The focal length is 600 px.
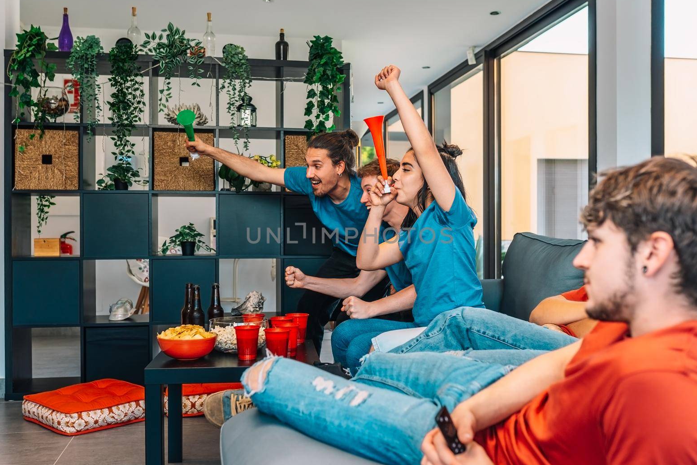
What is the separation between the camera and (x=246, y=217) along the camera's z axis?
3801 mm

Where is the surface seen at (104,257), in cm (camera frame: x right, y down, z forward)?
(-149, 15, 367)

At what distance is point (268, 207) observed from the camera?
382 cm

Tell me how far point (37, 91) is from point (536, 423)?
459cm

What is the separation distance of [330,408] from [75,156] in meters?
3.18

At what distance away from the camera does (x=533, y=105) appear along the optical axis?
15.7 feet

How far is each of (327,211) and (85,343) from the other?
1653mm

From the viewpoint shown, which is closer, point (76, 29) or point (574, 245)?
point (574, 245)

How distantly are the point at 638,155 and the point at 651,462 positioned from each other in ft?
9.81

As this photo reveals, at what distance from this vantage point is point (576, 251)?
8.49 feet

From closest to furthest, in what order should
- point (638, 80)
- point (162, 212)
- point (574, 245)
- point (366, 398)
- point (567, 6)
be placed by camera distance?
point (366, 398) < point (574, 245) < point (638, 80) < point (567, 6) < point (162, 212)

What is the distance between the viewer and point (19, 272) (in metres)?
3.58

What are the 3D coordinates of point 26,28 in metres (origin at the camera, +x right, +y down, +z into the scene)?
(-2.64, -1.66, 4.92)

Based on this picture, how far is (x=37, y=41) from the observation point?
348 centimetres

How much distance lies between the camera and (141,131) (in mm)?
3774

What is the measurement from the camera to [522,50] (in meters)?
4.88

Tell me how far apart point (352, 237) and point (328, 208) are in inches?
8.9

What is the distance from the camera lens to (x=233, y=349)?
209 centimetres

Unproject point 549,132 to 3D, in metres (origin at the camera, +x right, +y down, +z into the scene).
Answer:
(1.53, -0.76, 4.58)

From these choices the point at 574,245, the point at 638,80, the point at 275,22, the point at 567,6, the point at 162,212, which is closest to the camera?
the point at 574,245

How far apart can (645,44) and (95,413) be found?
3378 millimetres

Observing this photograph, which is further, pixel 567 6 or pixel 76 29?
pixel 76 29

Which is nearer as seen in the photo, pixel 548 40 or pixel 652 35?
pixel 652 35
